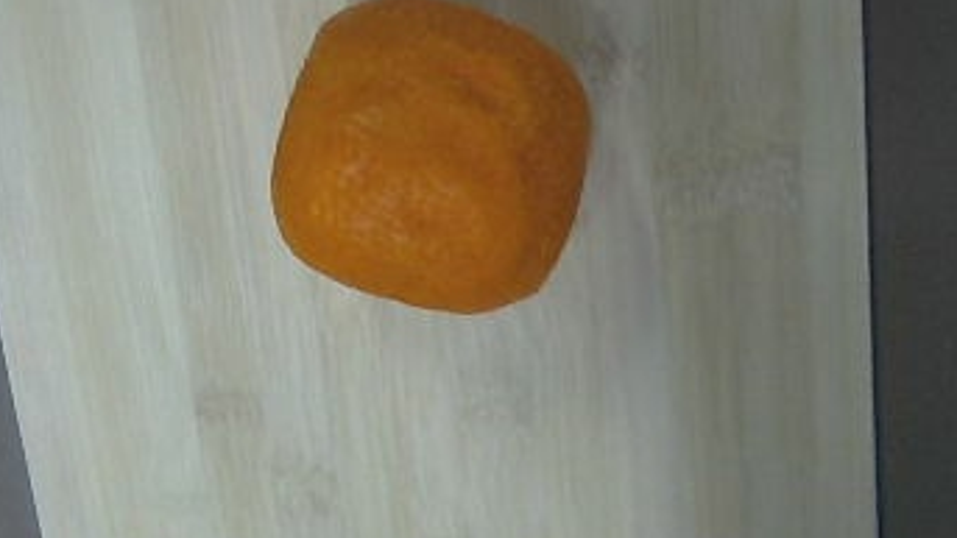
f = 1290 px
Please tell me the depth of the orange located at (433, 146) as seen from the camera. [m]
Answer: 0.278 m
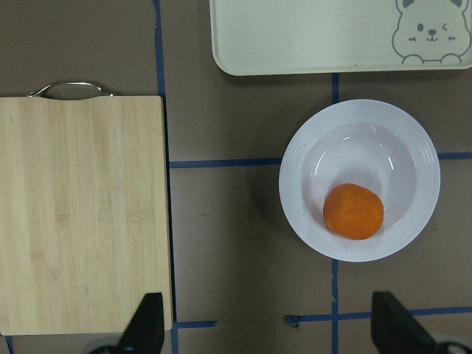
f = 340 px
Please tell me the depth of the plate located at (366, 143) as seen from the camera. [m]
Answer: 0.481 m
